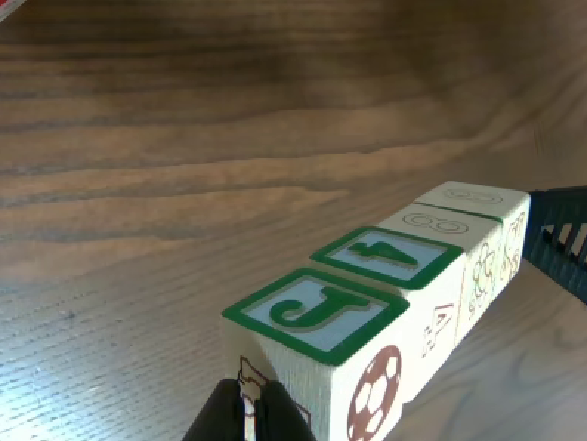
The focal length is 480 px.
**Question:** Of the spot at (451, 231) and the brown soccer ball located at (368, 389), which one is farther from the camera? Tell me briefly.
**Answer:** The spot at (451, 231) is the farther one.

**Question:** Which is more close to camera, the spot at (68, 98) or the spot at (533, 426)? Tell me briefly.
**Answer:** The spot at (68, 98), I think.

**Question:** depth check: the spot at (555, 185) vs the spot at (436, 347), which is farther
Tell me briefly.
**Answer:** the spot at (555, 185)

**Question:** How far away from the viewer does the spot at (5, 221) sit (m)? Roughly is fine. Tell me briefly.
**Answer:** Maybe 0.18 m.

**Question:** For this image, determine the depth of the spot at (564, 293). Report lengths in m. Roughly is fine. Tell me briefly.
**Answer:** 0.46 m from the camera.

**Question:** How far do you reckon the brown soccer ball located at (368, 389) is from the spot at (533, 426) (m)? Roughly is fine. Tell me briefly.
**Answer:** roughly 0.45 m

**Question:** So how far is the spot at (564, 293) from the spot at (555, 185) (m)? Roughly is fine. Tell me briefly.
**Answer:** It's about 0.11 m.

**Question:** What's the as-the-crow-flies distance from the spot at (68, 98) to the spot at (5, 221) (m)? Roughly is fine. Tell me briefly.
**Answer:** It comes to 0.05 m.

